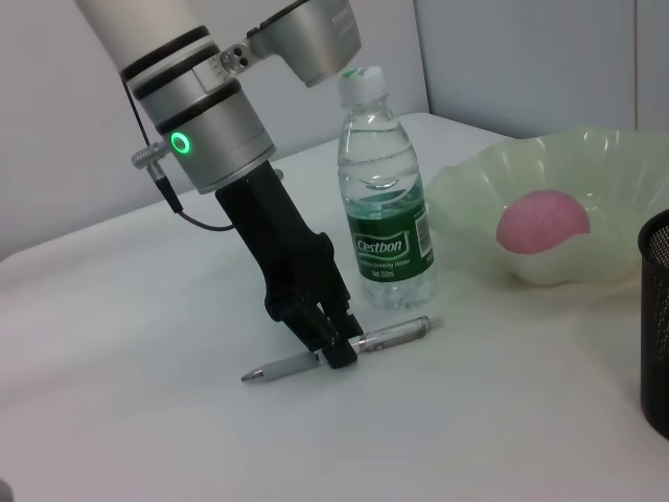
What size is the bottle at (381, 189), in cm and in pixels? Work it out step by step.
Actual size ~ 18.2 cm
Edge pixels: (355, 69), (408, 306)
Size in the image = sqrt((408 - 355)**2 + (306 - 69)**2) = 243 px
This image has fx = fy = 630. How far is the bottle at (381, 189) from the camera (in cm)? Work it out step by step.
Depth = focal length * actual size / size in the image = 630 * 18.2 / 243 = 47.2 cm
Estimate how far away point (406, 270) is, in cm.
47.1
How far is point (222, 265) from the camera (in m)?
0.63
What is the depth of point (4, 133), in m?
0.76
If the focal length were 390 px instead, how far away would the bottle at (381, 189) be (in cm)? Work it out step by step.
Depth = focal length * actual size / size in the image = 390 * 18.2 / 243 = 29.2 cm
